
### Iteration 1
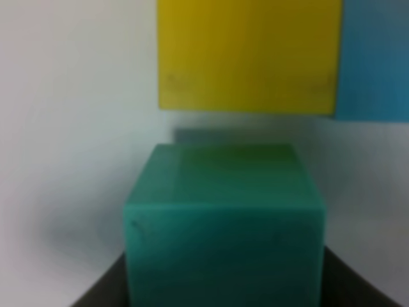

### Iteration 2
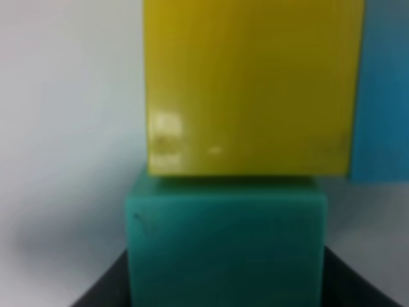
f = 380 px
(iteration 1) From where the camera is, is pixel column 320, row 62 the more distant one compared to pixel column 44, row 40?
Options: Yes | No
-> No
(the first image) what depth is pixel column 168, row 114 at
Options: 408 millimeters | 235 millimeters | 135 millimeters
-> 135 millimeters
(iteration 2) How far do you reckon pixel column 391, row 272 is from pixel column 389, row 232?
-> 25 millimeters
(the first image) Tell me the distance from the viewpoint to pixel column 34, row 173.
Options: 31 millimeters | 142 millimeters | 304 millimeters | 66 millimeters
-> 142 millimeters
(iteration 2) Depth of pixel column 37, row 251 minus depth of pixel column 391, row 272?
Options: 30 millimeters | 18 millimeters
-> 30 millimeters
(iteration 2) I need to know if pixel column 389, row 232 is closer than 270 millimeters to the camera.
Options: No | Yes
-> Yes
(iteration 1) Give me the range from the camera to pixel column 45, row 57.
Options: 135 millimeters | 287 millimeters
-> 135 millimeters
